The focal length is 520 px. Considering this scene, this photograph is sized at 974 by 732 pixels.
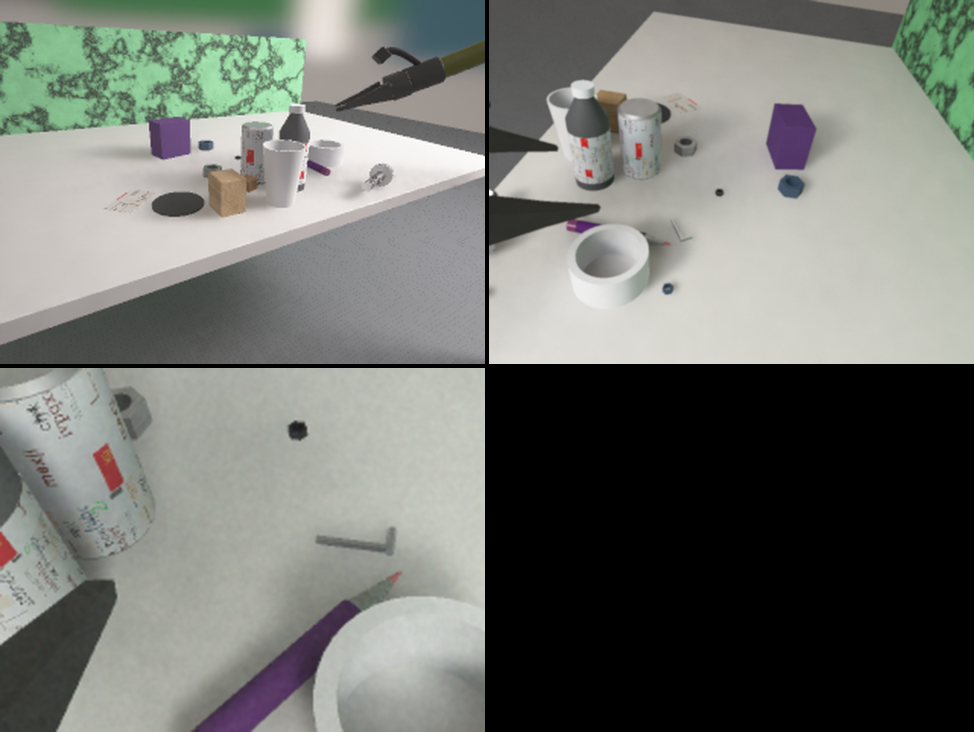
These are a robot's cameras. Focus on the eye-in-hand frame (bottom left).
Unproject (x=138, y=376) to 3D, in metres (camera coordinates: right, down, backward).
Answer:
(-0.086, -0.146, -0.446)

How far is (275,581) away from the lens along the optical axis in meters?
0.299

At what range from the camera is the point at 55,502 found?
0.933 ft

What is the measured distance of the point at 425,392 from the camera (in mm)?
384

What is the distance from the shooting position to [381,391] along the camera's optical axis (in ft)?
1.287

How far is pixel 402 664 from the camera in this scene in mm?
257

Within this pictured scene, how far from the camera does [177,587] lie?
306mm

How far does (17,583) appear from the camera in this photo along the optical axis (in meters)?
0.229

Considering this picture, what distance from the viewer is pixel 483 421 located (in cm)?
35.6

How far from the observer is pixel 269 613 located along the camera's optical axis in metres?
0.287
